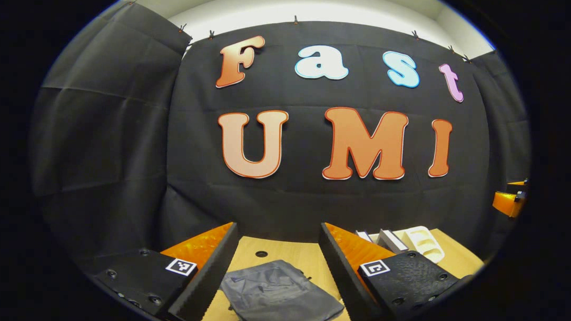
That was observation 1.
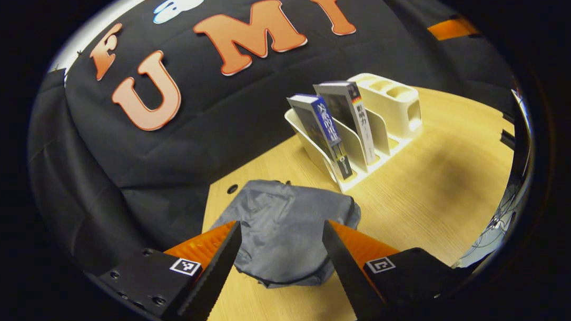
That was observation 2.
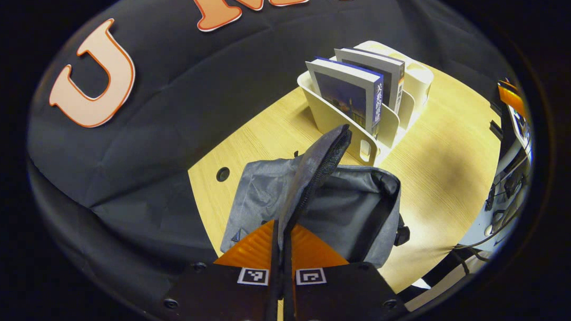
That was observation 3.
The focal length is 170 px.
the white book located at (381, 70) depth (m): 0.250
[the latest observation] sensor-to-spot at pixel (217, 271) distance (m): 0.062
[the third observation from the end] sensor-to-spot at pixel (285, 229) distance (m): 0.722
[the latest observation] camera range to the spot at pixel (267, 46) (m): 0.392
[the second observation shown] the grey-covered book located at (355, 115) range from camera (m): 0.345
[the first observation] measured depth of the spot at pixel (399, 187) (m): 0.585
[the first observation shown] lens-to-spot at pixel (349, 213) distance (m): 0.653
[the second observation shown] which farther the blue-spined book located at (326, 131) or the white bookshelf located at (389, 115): white bookshelf
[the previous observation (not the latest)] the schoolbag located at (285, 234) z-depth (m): 0.330
